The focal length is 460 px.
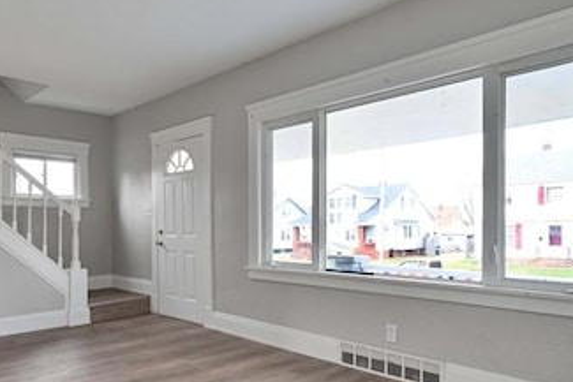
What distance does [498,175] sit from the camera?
3.08m

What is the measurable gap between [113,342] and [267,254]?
172 cm

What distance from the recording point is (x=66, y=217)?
5.92 metres

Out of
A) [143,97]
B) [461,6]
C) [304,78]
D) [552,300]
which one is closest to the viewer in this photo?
[552,300]

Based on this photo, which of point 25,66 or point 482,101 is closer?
point 482,101

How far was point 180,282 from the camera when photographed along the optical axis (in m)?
5.33

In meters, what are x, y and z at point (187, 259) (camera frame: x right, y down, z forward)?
(-1.19, 0.82, 5.24)

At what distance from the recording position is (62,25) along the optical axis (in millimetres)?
3635

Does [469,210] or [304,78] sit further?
[304,78]

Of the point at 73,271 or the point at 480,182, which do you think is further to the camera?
the point at 73,271

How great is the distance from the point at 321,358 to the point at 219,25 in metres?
2.88

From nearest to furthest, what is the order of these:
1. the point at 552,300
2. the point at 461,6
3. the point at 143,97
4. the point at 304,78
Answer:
the point at 552,300
the point at 461,6
the point at 304,78
the point at 143,97

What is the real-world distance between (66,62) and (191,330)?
303 cm

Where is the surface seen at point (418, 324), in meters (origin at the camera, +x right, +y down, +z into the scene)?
(0.91, 0.96, 3.31)

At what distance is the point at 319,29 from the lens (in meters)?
3.96

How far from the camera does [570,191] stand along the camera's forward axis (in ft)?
9.26

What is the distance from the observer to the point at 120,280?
6.39 m

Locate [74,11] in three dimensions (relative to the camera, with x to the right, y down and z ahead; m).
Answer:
(-1.62, -1.35, 3.42)

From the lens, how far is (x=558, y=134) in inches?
114

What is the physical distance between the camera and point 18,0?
3.22m

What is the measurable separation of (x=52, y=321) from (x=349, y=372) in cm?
329

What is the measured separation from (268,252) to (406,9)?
2.36 meters

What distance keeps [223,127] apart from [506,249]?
297 centimetres
